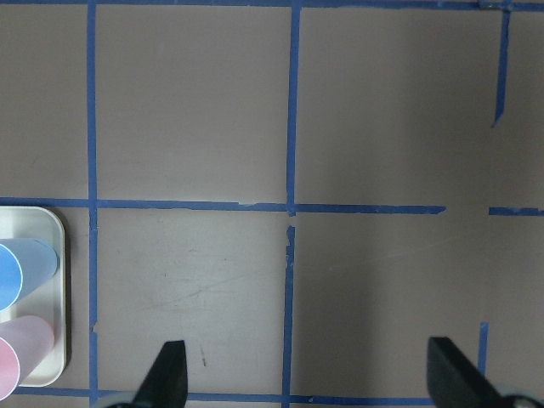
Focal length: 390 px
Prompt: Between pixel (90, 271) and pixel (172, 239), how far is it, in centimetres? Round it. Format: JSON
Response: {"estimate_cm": 11}

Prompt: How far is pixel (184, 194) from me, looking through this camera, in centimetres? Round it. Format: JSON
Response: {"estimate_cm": 48}

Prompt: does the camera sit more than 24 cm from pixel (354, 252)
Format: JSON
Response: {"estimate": true}

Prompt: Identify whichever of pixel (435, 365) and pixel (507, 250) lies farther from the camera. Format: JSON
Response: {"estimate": "pixel (507, 250)"}

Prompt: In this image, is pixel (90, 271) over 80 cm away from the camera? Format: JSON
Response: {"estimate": false}

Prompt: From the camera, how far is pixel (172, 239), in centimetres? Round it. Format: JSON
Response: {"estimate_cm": 48}

